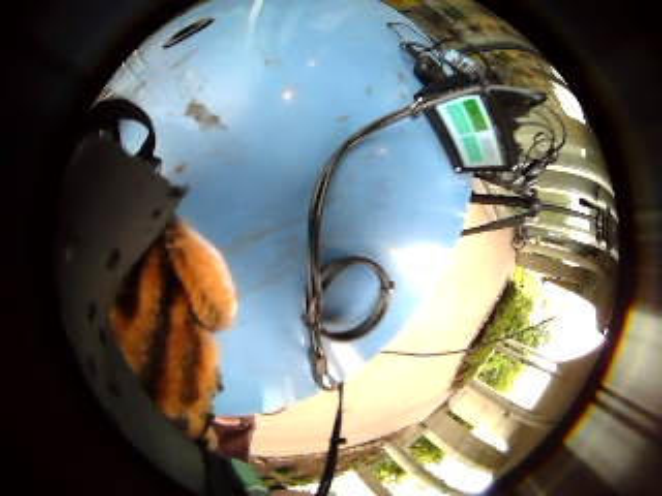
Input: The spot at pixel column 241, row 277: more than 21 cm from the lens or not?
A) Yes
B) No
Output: B)
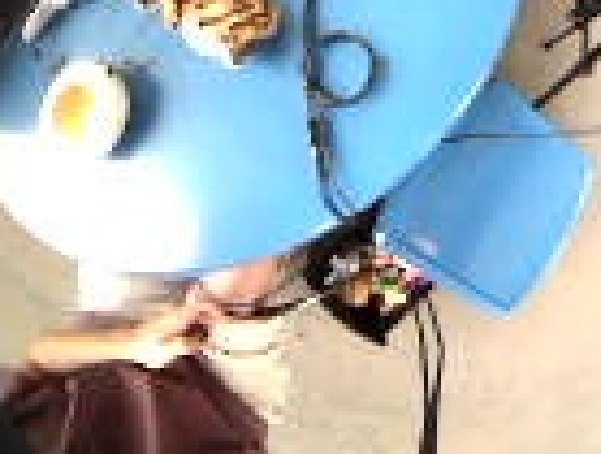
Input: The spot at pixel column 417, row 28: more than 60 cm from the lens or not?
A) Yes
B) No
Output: B)
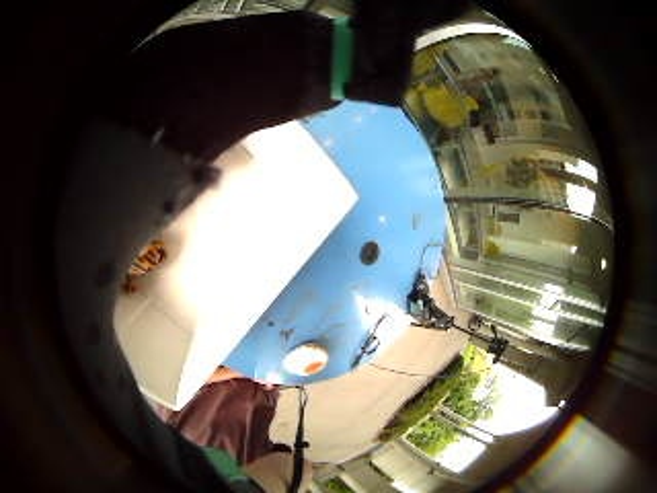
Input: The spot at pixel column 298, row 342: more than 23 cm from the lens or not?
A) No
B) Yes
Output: B)
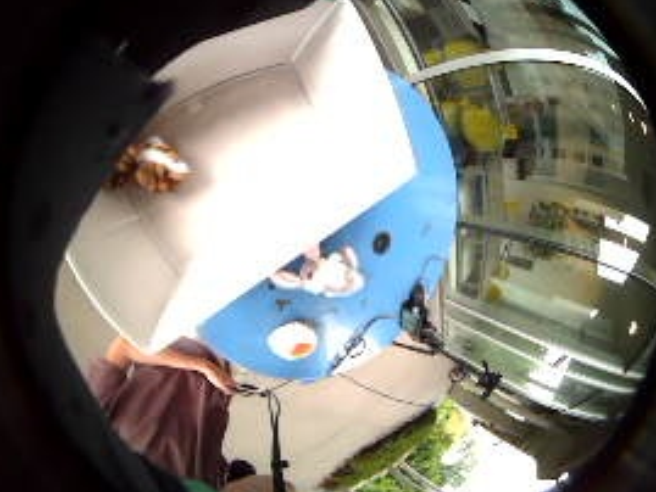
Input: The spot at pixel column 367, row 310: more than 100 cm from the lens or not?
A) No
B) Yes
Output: A)
